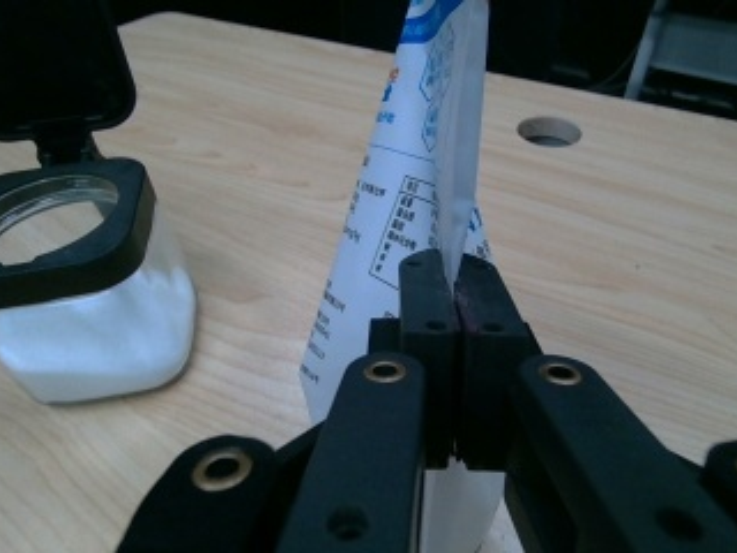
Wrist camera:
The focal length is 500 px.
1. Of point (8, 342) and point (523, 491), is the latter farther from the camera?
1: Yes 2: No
2
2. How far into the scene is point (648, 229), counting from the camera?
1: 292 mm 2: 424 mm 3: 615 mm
1
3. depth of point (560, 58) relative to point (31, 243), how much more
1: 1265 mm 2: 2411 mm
1
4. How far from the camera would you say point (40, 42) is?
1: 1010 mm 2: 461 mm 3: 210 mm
3
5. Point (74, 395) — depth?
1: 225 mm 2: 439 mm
1
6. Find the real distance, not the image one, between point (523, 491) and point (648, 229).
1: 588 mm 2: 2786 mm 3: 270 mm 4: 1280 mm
3
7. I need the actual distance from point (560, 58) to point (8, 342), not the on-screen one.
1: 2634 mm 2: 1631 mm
2
